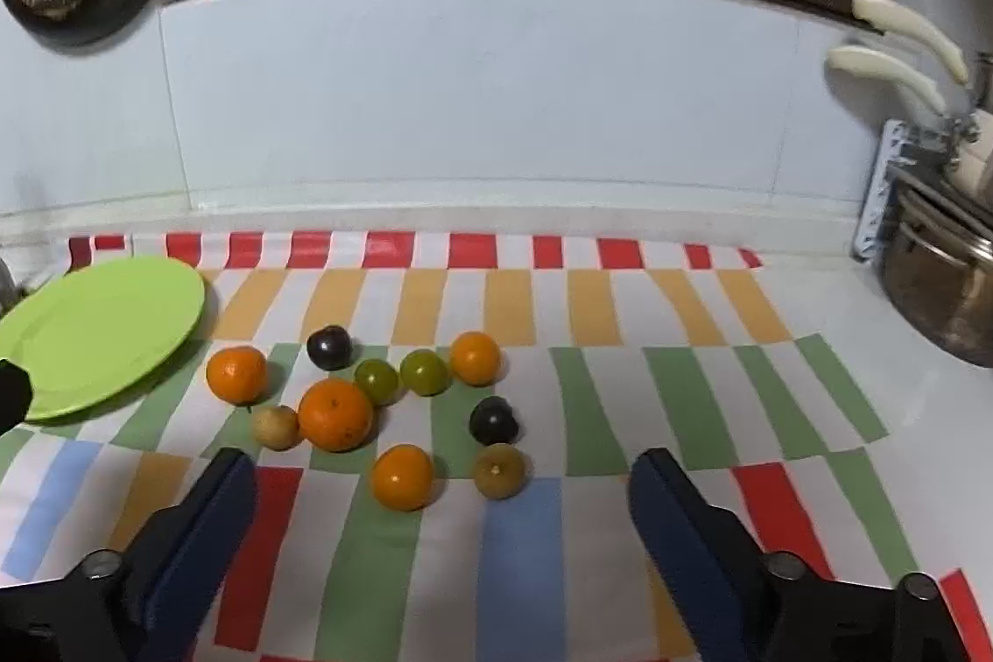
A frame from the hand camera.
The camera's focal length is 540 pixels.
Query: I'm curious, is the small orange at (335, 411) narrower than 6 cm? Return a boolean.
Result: True
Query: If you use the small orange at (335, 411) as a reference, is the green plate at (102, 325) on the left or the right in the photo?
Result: left
